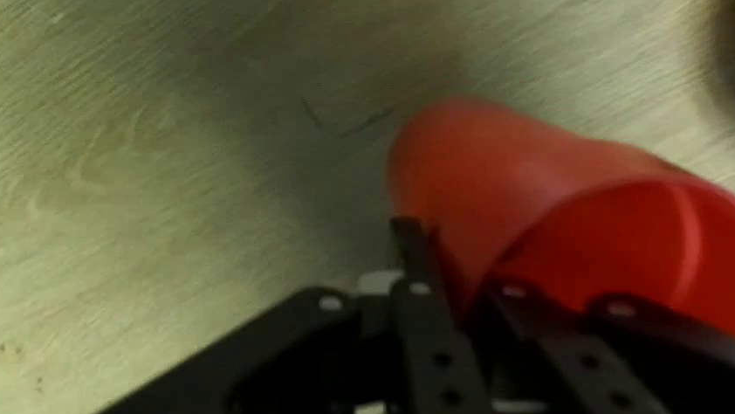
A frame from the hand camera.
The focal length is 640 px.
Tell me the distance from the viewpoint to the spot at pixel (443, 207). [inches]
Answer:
6.7 in.
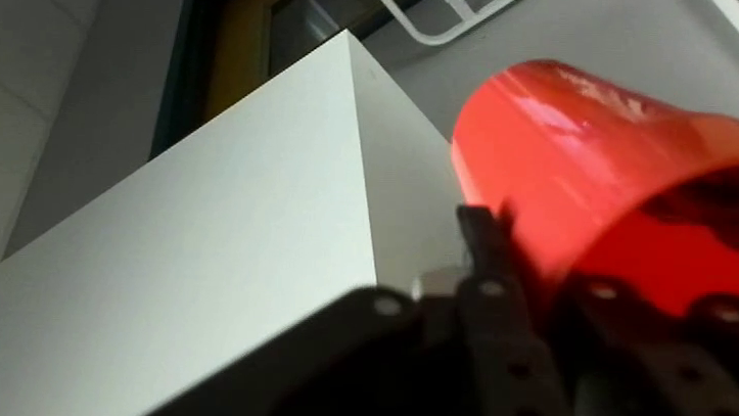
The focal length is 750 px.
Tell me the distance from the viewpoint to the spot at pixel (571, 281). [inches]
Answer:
5.2 in.
